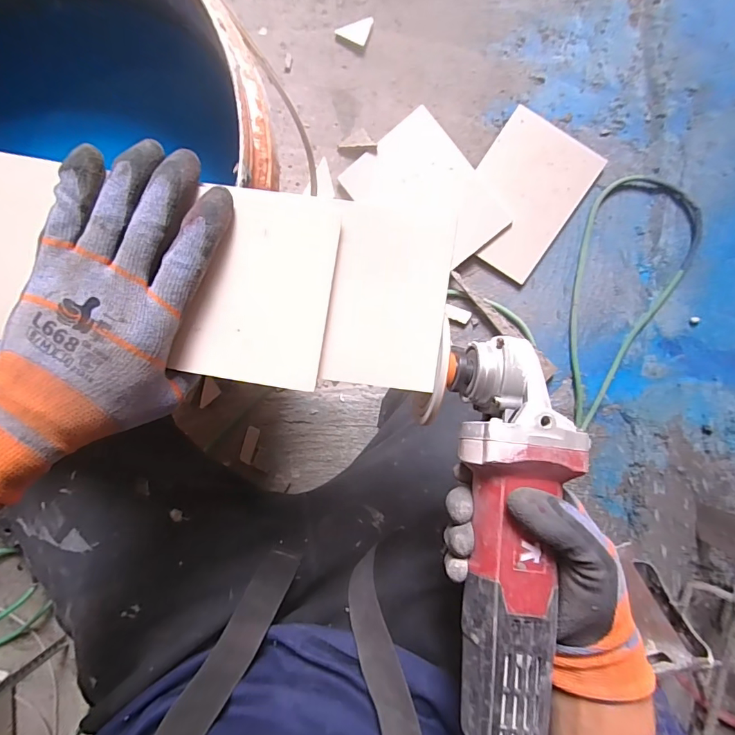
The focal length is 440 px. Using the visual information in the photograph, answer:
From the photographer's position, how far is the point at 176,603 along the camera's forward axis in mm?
362

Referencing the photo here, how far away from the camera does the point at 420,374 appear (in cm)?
27.0

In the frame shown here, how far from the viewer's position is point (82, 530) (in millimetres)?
356

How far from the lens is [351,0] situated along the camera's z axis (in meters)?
0.574

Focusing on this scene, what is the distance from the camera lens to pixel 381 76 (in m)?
0.588

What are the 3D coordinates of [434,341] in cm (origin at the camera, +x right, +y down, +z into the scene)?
(4.0, -1.6, 26.7)

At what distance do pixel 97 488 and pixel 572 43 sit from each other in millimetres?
772

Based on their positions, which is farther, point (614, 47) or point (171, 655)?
point (614, 47)

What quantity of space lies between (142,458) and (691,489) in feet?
2.365

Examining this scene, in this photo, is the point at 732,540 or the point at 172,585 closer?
the point at 172,585

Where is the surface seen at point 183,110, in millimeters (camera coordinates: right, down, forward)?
(-179, -249, 415)

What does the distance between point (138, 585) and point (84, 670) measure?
0.258 feet

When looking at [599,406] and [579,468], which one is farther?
[599,406]

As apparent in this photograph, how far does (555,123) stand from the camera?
60.7cm

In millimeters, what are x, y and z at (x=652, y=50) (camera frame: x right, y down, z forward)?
(371, -414, 590)

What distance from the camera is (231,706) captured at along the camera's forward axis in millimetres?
306

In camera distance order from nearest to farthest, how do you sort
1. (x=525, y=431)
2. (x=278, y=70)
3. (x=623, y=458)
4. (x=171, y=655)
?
1. (x=525, y=431)
2. (x=171, y=655)
3. (x=278, y=70)
4. (x=623, y=458)

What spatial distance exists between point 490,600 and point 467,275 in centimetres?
44.6

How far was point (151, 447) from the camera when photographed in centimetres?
40.9

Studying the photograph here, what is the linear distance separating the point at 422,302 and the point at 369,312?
3.2 cm

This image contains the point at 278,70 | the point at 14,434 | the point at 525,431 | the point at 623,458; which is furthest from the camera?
the point at 623,458

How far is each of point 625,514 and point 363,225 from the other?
2.038 ft

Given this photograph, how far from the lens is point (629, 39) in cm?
59.4
